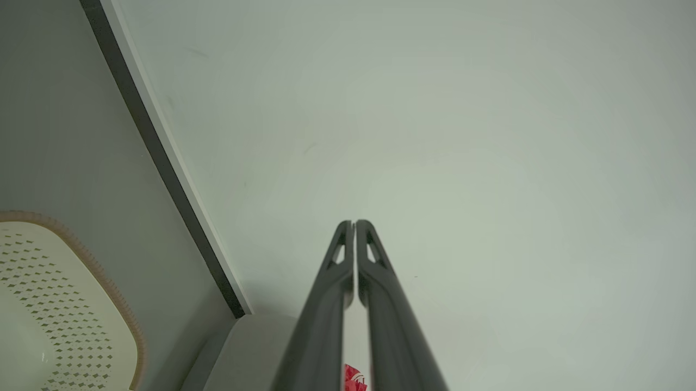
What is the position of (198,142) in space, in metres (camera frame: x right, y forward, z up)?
(-0.334, 0.589, 0.147)

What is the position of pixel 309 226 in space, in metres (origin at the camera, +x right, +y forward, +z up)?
(-0.100, 0.693, -0.051)

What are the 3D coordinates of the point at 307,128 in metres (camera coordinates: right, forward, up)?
(-0.085, 0.561, 0.167)

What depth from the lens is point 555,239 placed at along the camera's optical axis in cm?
66.6

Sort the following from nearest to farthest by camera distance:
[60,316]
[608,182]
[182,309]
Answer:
[60,316], [608,182], [182,309]

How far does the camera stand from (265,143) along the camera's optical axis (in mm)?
583

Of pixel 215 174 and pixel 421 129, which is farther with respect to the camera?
pixel 215 174

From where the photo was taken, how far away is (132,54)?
1.616 feet

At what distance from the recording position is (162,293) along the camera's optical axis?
2.009ft

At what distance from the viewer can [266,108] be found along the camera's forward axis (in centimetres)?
54.5

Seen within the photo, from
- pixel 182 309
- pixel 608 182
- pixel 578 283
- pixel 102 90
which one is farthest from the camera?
pixel 578 283

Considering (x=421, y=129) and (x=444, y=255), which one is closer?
(x=421, y=129)

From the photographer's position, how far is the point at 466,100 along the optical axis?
516 mm

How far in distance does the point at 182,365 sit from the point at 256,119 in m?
0.630

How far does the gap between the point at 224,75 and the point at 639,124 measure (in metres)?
0.846

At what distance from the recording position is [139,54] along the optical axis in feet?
1.644

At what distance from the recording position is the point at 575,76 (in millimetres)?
479

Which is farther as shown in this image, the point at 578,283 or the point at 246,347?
the point at 578,283

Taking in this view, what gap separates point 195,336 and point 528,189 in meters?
0.921

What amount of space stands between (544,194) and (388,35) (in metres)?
0.496

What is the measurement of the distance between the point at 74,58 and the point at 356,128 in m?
0.531

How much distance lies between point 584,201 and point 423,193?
0.381 metres

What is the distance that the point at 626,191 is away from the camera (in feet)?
1.924
